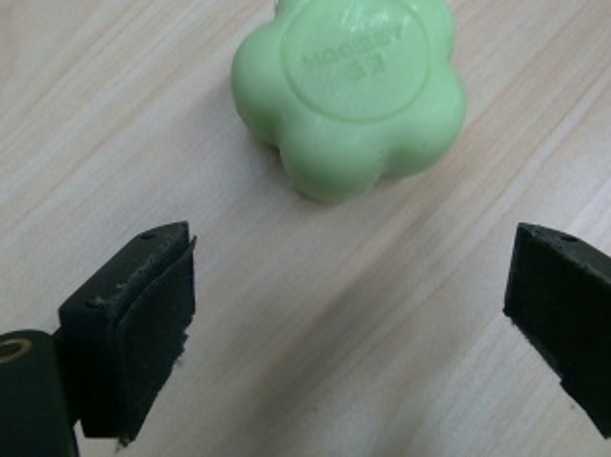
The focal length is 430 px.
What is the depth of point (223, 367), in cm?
13.0
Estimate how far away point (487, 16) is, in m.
0.152
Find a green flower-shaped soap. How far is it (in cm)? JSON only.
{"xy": [349, 91], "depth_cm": 10.7}
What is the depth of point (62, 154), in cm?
14.1
